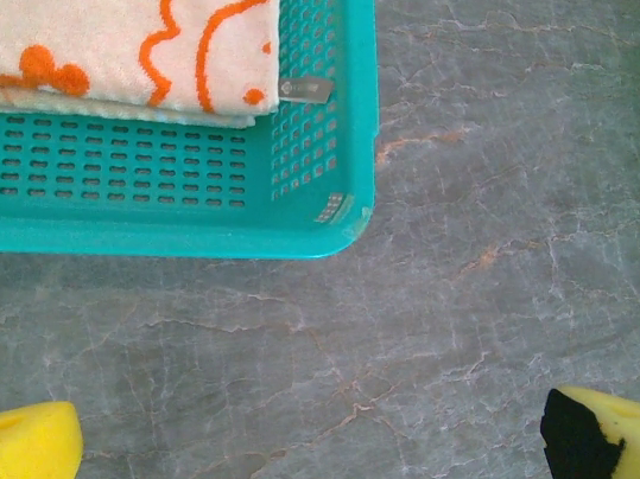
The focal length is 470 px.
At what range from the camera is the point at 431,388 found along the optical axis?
33.1 cm

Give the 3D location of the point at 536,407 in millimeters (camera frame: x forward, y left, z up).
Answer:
(352, -161, -126)

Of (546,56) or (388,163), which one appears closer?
(388,163)

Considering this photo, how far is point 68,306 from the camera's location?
0.272 metres

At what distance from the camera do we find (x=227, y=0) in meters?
0.289

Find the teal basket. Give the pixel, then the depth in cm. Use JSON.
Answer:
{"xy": [166, 234], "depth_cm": 19.3}

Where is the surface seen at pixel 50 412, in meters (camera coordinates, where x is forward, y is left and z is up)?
(0.085, 0.050, -0.032)

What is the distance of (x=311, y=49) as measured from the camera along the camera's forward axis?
10.62 inches

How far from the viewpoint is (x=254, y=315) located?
0.995ft

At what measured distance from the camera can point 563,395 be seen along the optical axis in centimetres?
8.6

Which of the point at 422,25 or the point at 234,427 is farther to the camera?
the point at 422,25

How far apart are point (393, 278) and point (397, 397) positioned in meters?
0.083

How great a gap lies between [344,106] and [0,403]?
25.0cm

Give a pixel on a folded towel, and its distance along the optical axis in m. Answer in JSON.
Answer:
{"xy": [108, 26], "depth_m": 0.269}

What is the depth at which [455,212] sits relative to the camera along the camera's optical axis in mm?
362

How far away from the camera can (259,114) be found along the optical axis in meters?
0.286

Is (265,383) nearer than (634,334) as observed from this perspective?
Yes

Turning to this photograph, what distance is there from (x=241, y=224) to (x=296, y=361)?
9.7 centimetres

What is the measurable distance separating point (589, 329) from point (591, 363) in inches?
1.06
